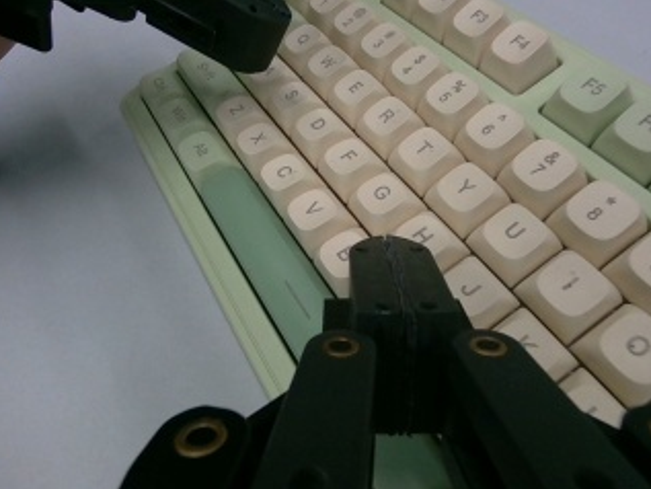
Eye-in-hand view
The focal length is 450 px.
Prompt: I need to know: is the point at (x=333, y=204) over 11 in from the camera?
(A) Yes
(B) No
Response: (B)

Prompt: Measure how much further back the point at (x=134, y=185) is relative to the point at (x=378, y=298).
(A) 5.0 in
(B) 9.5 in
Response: (A)

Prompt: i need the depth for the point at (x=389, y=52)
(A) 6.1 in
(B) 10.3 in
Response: (A)

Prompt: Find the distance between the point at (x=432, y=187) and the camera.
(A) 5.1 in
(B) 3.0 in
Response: (A)

